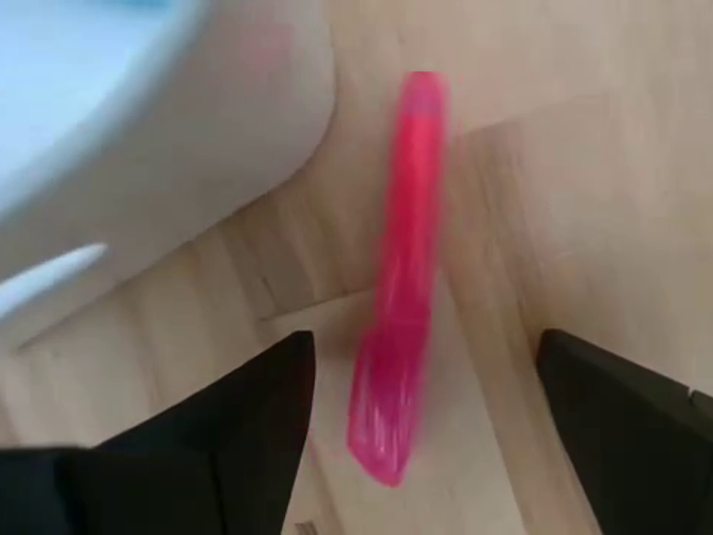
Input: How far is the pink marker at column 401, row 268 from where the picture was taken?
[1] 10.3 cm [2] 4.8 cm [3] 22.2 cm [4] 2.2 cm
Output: [1]
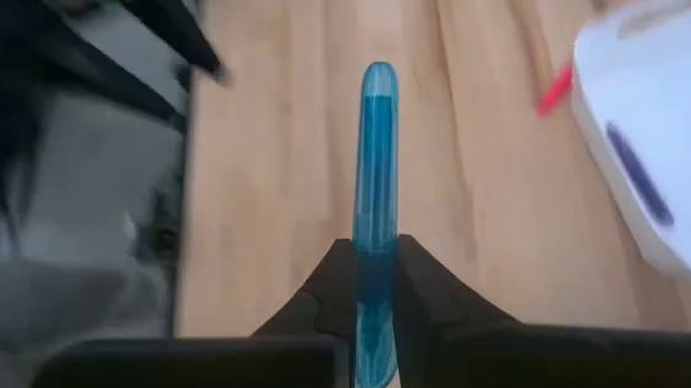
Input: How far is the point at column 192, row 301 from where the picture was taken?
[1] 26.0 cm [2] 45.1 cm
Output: [2]
